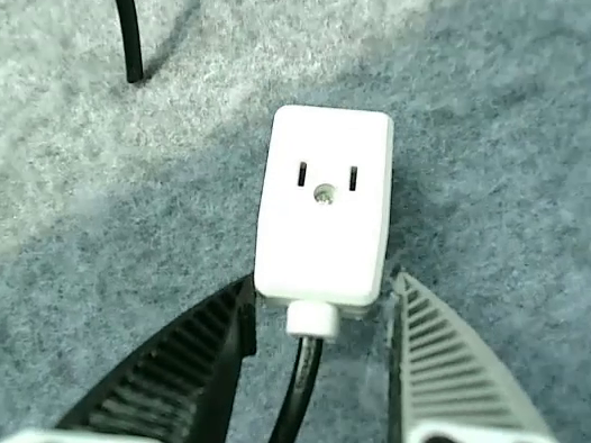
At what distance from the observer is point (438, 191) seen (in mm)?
147

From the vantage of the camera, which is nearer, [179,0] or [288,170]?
[288,170]

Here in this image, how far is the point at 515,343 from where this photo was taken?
0.151m

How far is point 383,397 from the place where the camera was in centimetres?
15.1

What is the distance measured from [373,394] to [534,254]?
0.204ft

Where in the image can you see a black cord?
[303,399]

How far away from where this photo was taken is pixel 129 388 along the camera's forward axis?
0.088 meters

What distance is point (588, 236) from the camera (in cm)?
14.8

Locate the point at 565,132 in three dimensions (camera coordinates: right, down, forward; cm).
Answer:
(7.7, -2.5, 14.6)

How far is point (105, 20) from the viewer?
14.2 centimetres

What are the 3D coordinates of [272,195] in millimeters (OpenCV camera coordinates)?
(-6, -6, 121)

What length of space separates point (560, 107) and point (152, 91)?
0.115 m

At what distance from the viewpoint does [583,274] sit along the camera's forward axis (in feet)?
0.490

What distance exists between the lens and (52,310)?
0.485ft

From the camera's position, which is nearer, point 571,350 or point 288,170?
point 288,170

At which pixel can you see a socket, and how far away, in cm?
(326, 201), 12.1 cm

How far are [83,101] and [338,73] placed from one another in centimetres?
7.3

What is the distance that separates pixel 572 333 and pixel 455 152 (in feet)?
0.208
